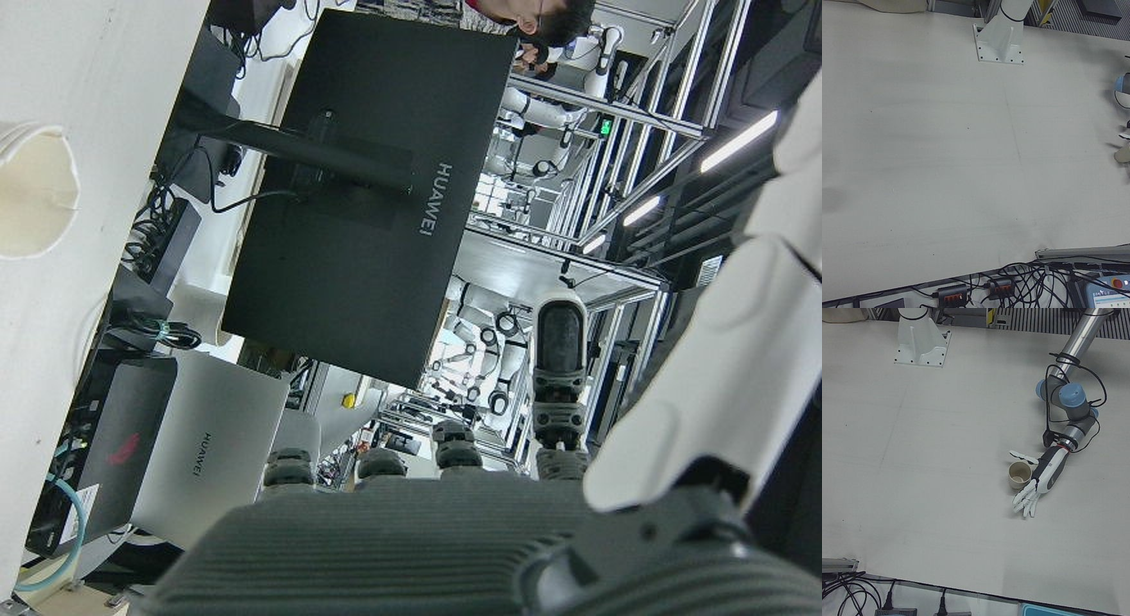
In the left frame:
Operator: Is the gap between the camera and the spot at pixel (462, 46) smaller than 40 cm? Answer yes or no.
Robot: no
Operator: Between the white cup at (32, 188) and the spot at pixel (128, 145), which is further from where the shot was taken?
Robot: spot at pixel (128, 145)
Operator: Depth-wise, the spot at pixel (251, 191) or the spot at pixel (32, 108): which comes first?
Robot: spot at pixel (32, 108)
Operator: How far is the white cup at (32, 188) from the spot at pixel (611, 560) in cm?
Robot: 42.1
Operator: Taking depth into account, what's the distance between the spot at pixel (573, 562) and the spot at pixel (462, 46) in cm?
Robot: 88.1
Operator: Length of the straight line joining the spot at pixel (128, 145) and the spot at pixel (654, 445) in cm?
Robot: 64.6
